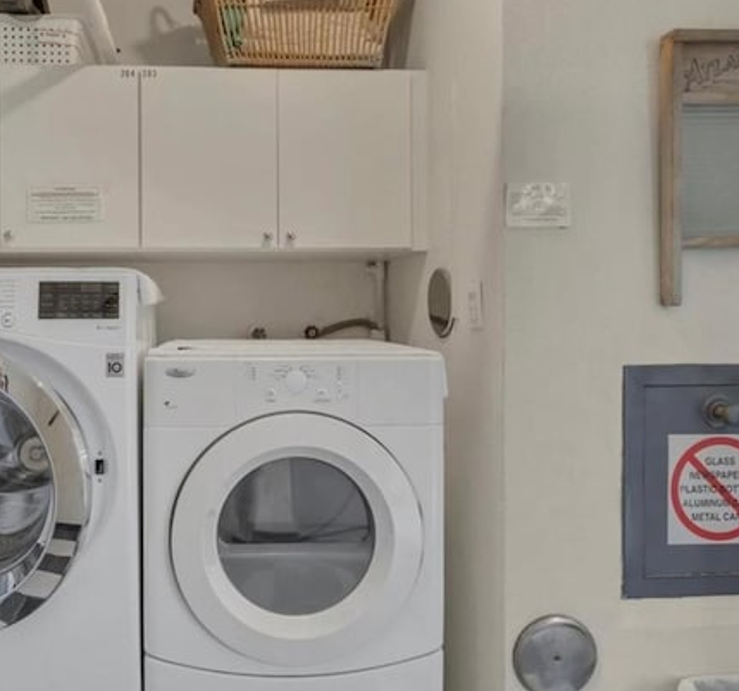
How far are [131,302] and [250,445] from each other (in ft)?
1.33

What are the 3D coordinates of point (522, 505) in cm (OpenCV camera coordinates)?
(34, 36, 186)

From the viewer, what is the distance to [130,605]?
5.79 feet

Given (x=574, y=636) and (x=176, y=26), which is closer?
(x=574, y=636)

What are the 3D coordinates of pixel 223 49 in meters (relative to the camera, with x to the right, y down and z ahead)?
(-0.43, -0.87, 2.35)

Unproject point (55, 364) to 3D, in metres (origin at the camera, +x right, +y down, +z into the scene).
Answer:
(-0.67, 0.04, 1.73)

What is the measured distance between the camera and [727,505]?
190 cm

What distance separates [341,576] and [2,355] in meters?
0.88

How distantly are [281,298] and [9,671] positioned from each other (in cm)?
148

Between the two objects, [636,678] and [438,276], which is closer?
[636,678]

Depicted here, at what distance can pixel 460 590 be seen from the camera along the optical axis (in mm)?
2130

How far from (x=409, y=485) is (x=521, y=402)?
0.31 metres

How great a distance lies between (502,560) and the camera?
6.13 ft

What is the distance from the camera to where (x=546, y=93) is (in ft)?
5.98

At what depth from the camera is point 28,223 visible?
2.30m

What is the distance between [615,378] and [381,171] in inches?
37.4

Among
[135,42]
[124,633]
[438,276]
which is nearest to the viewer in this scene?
[124,633]

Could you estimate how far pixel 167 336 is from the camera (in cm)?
283

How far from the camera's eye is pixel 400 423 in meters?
1.81

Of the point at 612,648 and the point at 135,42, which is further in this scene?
the point at 135,42

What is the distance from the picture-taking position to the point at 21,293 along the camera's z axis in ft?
5.65

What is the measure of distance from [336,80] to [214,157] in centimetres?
43

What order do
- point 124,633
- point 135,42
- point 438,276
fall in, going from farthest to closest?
point 135,42 → point 438,276 → point 124,633
